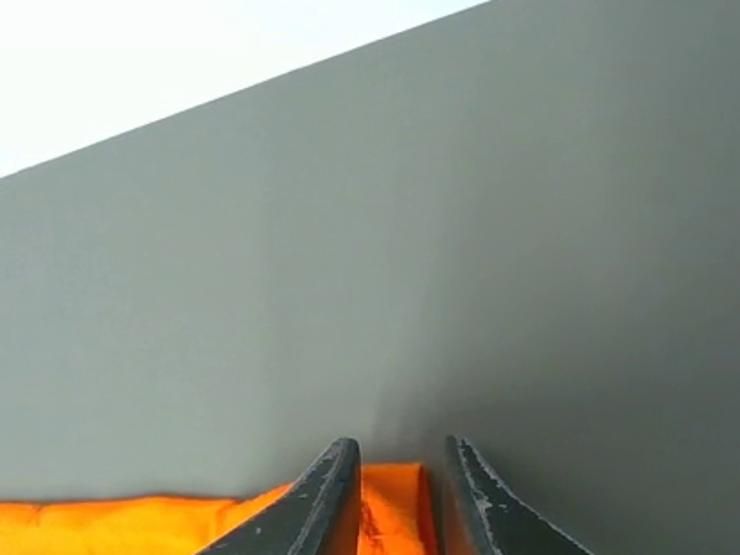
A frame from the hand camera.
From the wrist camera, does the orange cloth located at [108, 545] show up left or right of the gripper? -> left
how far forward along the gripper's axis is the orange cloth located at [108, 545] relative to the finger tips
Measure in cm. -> ~1.7 centimeters
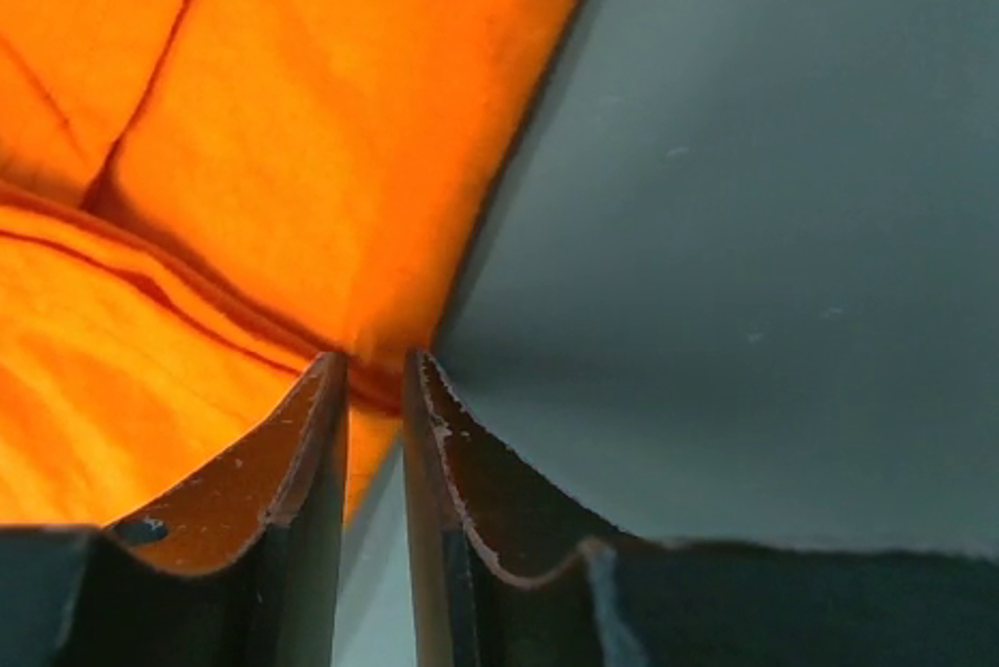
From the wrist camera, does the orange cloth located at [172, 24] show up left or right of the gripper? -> left
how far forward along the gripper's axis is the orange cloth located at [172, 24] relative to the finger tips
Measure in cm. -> ~4.9 centimeters
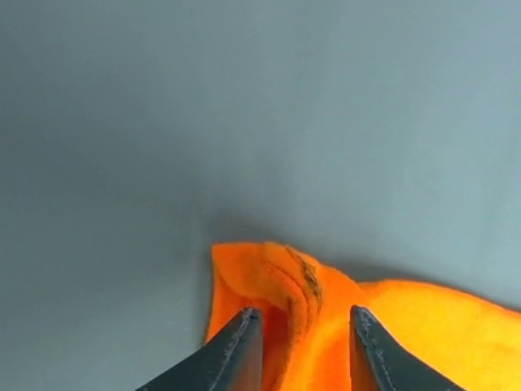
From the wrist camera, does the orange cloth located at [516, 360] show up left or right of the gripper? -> right
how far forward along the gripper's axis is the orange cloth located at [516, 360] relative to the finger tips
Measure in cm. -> ~5.0 centimeters
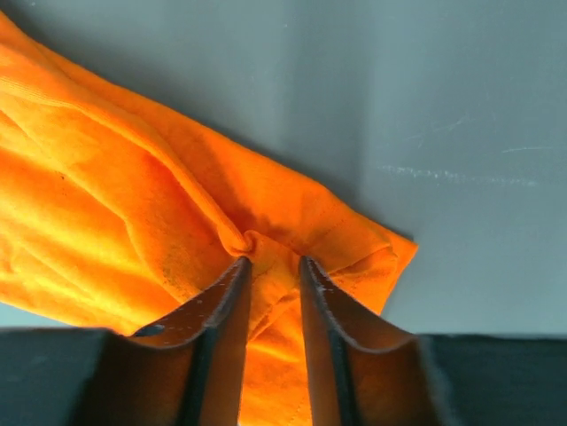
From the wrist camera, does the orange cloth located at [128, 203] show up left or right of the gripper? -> left
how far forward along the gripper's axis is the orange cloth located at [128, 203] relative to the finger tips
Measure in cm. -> ~1.1 centimeters
